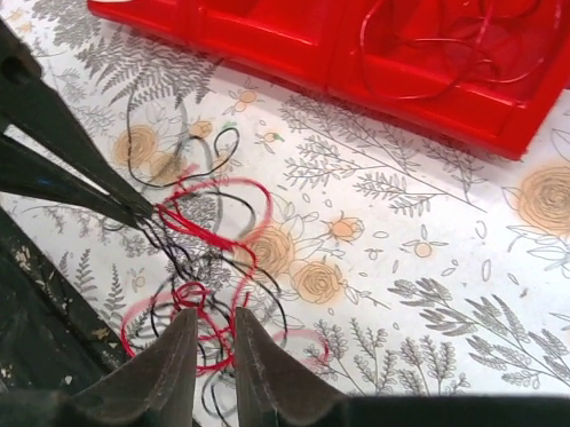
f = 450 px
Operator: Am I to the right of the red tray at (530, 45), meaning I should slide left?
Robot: no
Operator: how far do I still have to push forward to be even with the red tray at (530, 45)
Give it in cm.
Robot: 20.4 cm
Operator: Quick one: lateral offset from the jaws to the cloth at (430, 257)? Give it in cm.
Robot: 12.5 cm right
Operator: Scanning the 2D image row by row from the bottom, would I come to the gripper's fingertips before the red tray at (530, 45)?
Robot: yes
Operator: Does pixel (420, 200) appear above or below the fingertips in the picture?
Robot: above
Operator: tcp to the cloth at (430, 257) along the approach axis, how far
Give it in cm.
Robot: 9.0 cm
